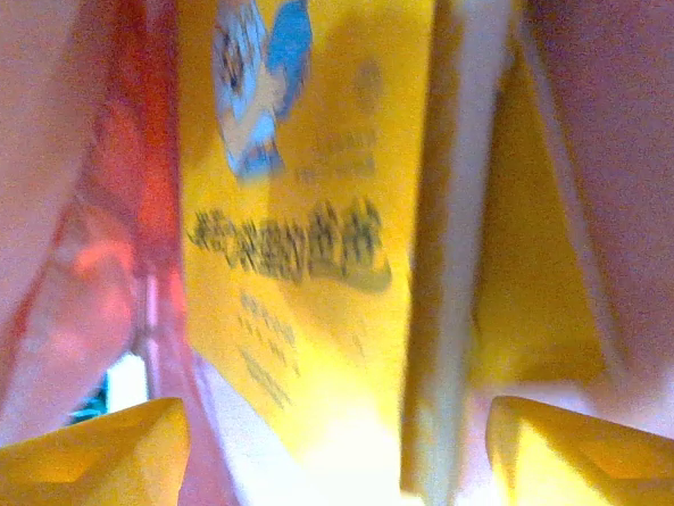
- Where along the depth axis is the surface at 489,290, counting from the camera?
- It's roughly 10.5 centimetres from the lens.
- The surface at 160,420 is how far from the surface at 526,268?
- About 8.1 centimetres apart.
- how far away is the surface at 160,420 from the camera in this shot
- It's 8.0 centimetres away.
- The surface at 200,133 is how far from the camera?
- 17.3 centimetres from the camera.
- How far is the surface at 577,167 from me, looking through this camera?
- About 9.2 centimetres.
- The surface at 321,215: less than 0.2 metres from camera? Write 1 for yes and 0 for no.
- 1
